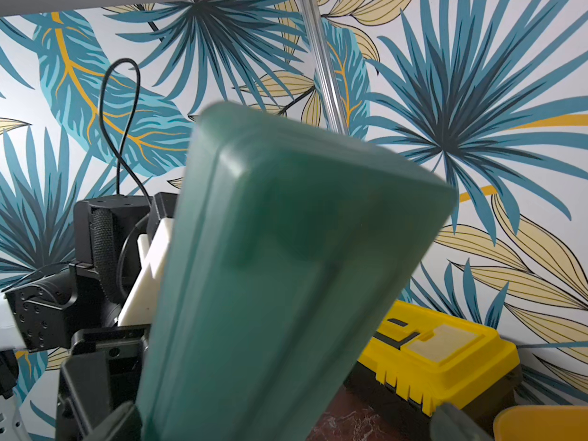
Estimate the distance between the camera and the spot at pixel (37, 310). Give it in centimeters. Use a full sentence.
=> The z-distance from the camera to the spot at pixel (37, 310) is 25.8 cm.
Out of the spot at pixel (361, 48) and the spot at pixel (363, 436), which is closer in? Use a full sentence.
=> Comparing the spot at pixel (361, 48) with the spot at pixel (363, 436), the nearer to the camera is the spot at pixel (363, 436).
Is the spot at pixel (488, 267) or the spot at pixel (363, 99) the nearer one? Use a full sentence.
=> Between the spot at pixel (488, 267) and the spot at pixel (363, 99), the lens is nearest to the spot at pixel (488, 267).
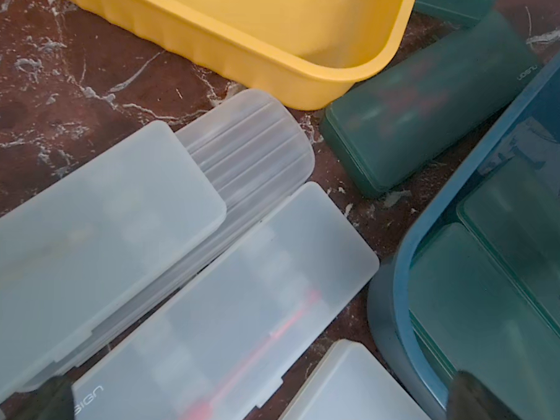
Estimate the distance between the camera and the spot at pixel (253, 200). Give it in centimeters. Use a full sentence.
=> The z-distance from the camera to the spot at pixel (253, 200) is 26.9 cm.
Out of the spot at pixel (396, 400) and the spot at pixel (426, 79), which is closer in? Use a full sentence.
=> Comparing the spot at pixel (396, 400) with the spot at pixel (426, 79), the nearer to the camera is the spot at pixel (396, 400).
